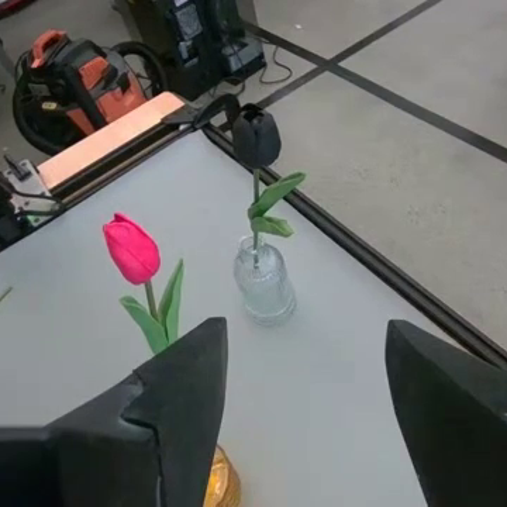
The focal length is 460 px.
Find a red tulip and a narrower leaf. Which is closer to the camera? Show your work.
Red tulip: pixel (131, 245), depth ≈ 27.9 cm
Narrower leaf: pixel (266, 224), depth ≈ 40.1 cm
Comparison: 27.9 < 40.1
Answer: red tulip
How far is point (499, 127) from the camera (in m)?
1.91
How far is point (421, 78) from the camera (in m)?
2.20
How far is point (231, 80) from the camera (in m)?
2.46
